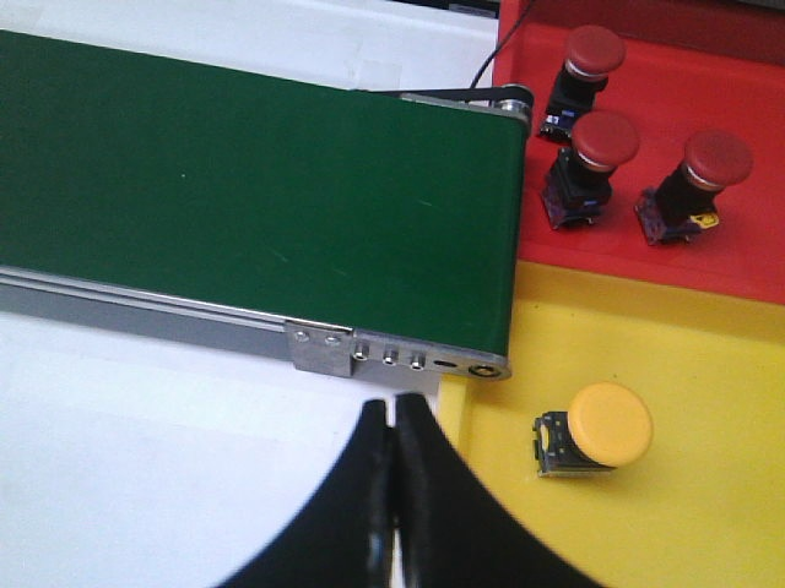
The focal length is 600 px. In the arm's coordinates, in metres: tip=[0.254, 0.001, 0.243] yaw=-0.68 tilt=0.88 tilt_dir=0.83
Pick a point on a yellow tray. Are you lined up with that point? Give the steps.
Yellow tray: pixel (713, 343)
Where the gripper would land if it went straight down: (372, 560)
Gap right in the image ≈ 0.208 m
Gap up in the image ≈ 0.119 m
Image right, in the arm's axes = (cos(yaw), sin(yaw)) = (cos(-0.68), sin(-0.68)) = (0.778, -0.629)
Image up, in the arm's axes = (-sin(yaw), cos(yaw)) = (0.629, 0.778)
Move = gap right × image right + gap up × image up = 0.208 × (0.778, -0.629) + 0.119 × (0.629, 0.778) = (0.237, -0.038) m
Goal = tip + move = (0.254, 0.001) + (0.237, -0.038) = (0.491, -0.037) m
Length of the move = √(0.237² + (-0.038)²) = 0.240 m
Lined up (within 0.02 m)? 0.240 ≥ 0.02, so no
